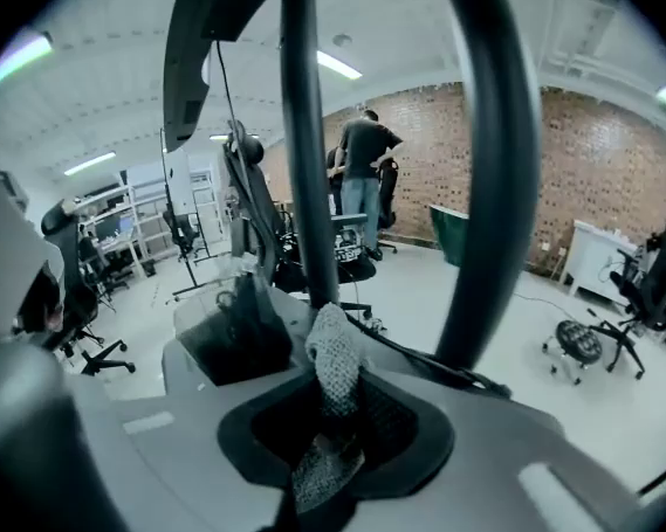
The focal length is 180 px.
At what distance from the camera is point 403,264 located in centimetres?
205.6

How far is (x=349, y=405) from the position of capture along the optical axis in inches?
3.23

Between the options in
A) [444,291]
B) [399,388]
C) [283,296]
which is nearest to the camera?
[399,388]

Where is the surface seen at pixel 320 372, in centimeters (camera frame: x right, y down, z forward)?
(-0.7, 5.7, 8.6)

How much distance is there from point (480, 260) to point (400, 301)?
1411 millimetres

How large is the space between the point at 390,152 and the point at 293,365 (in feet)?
6.576

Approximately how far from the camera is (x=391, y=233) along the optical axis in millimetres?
2927

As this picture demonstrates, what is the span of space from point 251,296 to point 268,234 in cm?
58.3

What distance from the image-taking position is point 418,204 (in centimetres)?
246.3

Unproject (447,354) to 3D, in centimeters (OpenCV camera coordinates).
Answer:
(11.0, 8.5, 13.9)

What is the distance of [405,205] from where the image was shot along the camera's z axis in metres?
2.611

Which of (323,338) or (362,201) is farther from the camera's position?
(362,201)

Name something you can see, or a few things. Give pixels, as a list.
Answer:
- grey mesh cloth (337, 354)

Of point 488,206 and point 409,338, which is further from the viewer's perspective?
point 409,338

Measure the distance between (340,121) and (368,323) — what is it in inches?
133.60

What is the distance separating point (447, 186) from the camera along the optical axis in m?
2.085

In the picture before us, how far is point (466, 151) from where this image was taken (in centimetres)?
174.6

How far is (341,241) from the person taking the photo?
2.651ft
